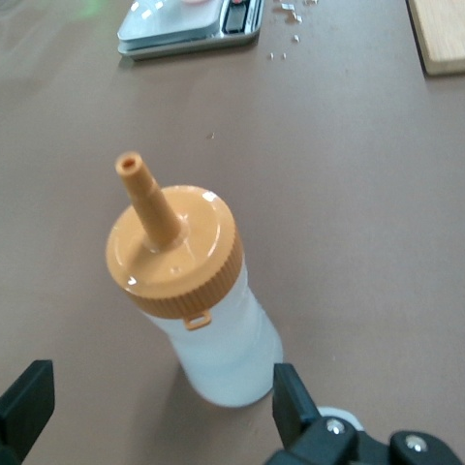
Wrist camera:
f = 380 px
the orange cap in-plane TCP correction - 0.005 m right and 0.058 m up
